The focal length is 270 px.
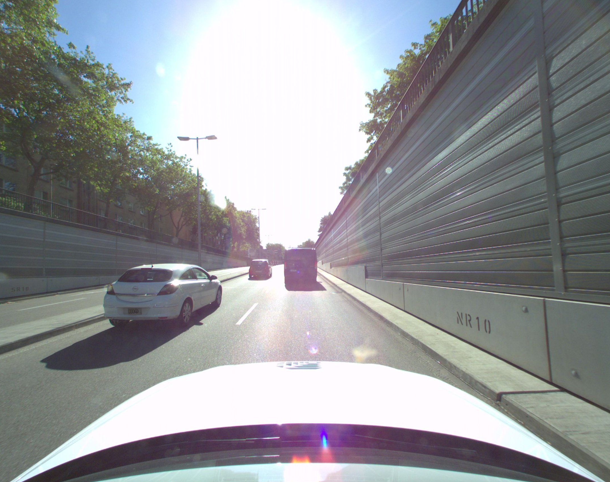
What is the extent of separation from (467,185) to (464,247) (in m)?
0.97

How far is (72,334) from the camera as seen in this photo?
5394 millimetres

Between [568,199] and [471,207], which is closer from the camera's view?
[568,199]

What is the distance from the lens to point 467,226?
4.45 meters

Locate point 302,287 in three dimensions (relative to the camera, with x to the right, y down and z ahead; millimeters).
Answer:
(-157, 2491, 14604)

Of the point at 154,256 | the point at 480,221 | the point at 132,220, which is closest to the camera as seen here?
the point at 480,221

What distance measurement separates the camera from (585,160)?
270 cm

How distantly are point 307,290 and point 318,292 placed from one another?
98 cm

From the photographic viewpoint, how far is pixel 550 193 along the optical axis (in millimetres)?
3042

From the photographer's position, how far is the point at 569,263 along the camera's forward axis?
2.82 metres

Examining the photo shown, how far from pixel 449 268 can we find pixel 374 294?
488cm

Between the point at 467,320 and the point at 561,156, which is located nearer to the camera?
the point at 561,156

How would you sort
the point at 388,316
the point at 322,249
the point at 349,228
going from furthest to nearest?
the point at 322,249
the point at 349,228
the point at 388,316

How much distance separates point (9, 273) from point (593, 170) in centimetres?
1994

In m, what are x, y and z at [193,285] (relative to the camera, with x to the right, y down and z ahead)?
(-2.76, 1.09, 6.56)

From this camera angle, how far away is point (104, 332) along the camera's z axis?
546 centimetres

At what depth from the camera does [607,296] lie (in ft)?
8.14

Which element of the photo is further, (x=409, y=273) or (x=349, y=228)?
(x=349, y=228)

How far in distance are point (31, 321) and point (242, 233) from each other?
6597cm

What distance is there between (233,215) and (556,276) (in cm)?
6777

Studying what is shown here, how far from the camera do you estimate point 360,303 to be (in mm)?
9055

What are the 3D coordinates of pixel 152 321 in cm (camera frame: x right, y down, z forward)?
(-290, 152, 500)

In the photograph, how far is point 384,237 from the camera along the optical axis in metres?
8.62
